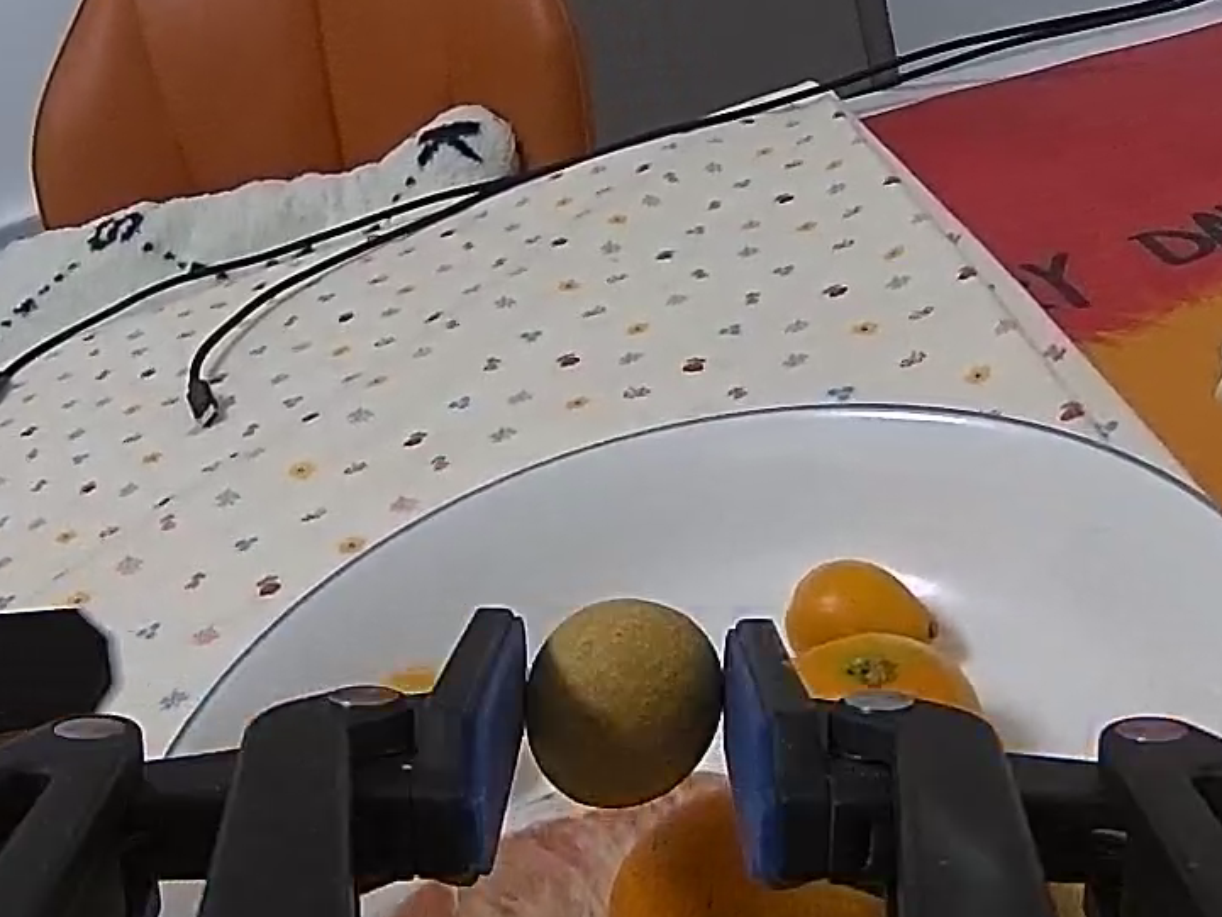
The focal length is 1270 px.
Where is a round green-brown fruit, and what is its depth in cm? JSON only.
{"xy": [624, 704], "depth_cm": 12.3}
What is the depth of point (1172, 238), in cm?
38.7
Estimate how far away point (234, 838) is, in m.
0.073
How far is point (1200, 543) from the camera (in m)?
0.206
